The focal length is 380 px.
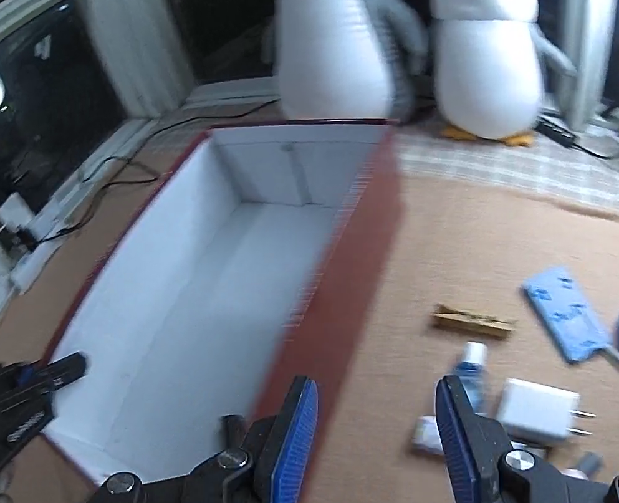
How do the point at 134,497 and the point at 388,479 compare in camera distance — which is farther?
the point at 388,479

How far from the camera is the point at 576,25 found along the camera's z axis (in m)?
0.30

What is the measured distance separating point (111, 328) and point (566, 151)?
49.8 centimetres

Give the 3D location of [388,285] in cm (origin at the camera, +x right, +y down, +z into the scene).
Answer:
(6.4, 2.8, 30.7)

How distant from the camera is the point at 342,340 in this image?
0.24 m

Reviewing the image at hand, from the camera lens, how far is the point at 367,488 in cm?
21.0

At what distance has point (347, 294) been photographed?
0.24 meters

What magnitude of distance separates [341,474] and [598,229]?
12.11 inches

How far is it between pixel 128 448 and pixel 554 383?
0.34 meters

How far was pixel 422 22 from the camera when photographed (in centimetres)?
37.1

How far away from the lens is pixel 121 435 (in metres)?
0.28

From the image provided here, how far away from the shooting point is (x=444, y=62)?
1.192ft

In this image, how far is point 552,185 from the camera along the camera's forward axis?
13.18 inches

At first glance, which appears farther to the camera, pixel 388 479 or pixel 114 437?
pixel 114 437

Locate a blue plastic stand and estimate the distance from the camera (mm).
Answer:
(564,313), 237 mm

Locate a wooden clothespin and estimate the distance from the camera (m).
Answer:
(474, 322), 0.253 m

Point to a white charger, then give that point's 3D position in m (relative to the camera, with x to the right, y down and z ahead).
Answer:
(539, 409), at (0.137, 0.095, 0.188)

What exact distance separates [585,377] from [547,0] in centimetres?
42.7

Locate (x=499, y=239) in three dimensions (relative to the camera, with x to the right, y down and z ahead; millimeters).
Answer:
(164, -13, 307)

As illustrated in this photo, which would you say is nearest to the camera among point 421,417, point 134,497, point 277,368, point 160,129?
point 134,497

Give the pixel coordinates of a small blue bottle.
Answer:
[474,366]
